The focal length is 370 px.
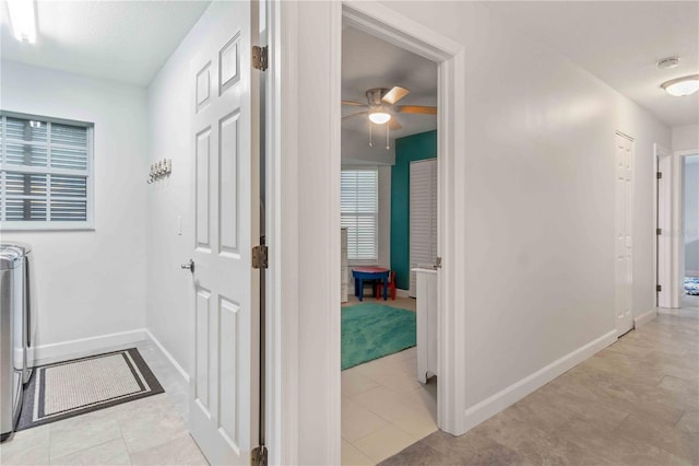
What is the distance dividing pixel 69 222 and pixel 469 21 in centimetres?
371

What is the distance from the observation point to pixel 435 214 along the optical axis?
5.43 meters

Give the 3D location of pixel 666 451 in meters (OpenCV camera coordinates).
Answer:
(1.65, 1.14, 1.92)

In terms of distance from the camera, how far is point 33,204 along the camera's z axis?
325cm

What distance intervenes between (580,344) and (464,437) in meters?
1.78

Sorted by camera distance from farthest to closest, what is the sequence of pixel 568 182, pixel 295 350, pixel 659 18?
pixel 568 182 > pixel 659 18 > pixel 295 350

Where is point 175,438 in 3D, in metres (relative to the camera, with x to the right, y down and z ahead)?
(-0.96, 1.13, 2.03)

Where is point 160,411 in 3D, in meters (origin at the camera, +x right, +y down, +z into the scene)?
(-1.19, 1.12, 2.30)

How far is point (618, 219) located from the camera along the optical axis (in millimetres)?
3775

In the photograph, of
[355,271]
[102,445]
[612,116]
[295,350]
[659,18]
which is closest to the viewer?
[295,350]

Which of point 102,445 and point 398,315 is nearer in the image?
point 102,445

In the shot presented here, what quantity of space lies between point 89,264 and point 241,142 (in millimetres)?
2847

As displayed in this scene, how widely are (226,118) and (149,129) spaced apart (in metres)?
2.42

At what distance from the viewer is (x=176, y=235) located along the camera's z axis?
2.84m

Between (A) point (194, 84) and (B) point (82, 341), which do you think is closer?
(A) point (194, 84)

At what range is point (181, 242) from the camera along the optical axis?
2.73 m

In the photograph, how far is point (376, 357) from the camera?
3301 mm

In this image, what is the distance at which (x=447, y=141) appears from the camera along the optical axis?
6.81 feet

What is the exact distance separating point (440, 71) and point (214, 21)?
1395mm

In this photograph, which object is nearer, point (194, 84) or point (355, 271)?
point (194, 84)

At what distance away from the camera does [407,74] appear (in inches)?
138

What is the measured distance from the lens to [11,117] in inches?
125

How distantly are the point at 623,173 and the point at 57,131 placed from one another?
5.60 m
